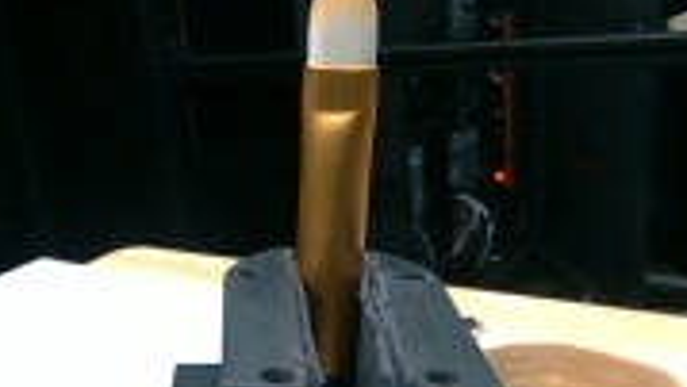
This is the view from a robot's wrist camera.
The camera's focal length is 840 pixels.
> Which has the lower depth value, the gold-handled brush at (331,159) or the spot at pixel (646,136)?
gold-handled brush at (331,159)
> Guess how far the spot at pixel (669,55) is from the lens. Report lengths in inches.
44.1
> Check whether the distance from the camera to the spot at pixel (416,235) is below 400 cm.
Yes
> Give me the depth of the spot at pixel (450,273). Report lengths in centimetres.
201.1
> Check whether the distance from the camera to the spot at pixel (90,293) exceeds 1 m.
No
